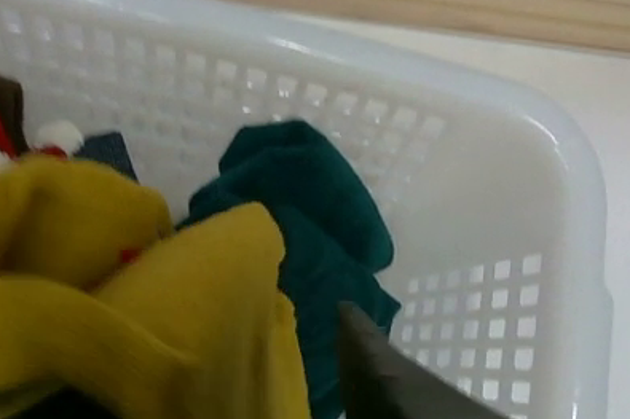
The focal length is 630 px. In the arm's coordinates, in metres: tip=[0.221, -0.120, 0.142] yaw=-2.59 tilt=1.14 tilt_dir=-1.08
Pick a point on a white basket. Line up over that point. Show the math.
White basket: at (482, 177)
Spot straight below the gripper: (262, 318)
Offset right in the image ≈ 0.084 m
Offset up in the image ≈ 0.058 m
Image right, in the arm's axes = (cos(yaw), sin(yaw)) = (cos(-2.59), sin(-2.59)) = (-0.852, -0.524)
Image up, in the arm's axes = (-sin(yaw), cos(yaw)) = (0.524, -0.852)
Move = offset right × image right + offset up × image up = 0.084 × (-0.852, -0.524) + 0.058 × (0.524, -0.852) = (-0.041, -0.093) m
New position = tip + move = (0.221, -0.120) + (-0.041, -0.093) = (0.180, -0.213) m
Length of the move = √((-0.041)² + (-0.093)²) = 0.102 m
Lined up already (within 0.02 m)? 0.102 ≥ 0.02, so no
